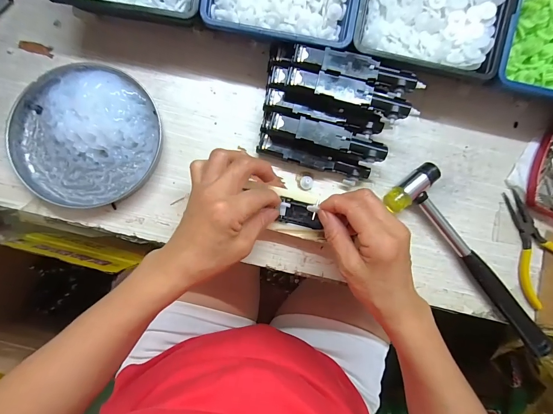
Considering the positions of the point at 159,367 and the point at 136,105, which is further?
the point at 159,367

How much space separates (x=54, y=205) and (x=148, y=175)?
0.099m

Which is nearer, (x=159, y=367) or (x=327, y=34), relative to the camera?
(x=327, y=34)

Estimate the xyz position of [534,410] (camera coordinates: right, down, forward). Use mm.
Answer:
(475, 374, 565)

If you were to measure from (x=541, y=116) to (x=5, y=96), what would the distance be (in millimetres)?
587

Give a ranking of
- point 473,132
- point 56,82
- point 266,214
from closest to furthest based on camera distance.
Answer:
point 266,214, point 56,82, point 473,132

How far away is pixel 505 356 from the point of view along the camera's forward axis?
0.635 m

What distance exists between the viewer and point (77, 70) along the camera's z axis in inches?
12.38

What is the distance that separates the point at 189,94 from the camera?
1.105 ft

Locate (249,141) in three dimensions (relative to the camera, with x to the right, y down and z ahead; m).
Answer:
(-0.030, -0.071, 0.334)

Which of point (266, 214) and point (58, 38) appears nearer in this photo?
point (266, 214)

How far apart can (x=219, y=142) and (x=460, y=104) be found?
27.8 centimetres

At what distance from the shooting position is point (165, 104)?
33.0 centimetres

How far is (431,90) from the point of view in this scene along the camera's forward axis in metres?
0.351

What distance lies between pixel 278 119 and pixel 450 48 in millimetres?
184

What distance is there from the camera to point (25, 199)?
0.315 meters

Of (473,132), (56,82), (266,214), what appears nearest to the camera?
(266,214)

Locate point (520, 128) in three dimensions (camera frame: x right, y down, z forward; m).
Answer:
(0.282, -0.091, 0.354)

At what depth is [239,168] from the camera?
0.832ft

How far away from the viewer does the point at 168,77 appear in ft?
1.105

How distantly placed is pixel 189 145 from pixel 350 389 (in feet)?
1.198

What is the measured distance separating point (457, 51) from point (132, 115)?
1.093ft

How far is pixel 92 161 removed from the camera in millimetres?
317
